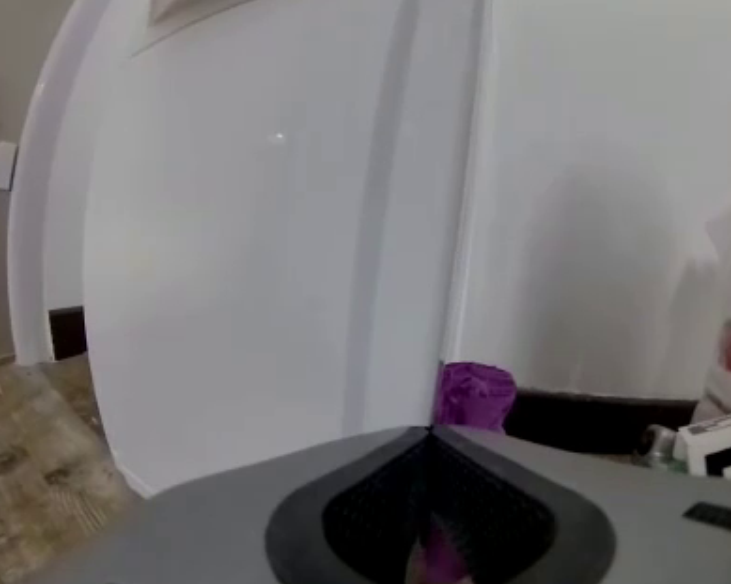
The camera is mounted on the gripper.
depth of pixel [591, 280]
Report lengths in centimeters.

Somewhere near 30.5 cm.

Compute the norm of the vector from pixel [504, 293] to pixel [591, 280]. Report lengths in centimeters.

Close to 12.4 cm.

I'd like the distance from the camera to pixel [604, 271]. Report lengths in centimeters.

29.7 cm from the camera.

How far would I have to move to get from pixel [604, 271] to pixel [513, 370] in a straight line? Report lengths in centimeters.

Around 19.2 cm.

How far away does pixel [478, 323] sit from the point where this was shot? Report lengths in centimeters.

Approximately 37.1 cm.

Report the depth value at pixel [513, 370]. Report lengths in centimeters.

Somewhere near 35.9 cm.

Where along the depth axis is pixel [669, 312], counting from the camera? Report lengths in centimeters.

It's 26.1 cm away.

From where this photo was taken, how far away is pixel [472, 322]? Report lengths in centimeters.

The camera is 37.4 cm from pixel [472, 322].

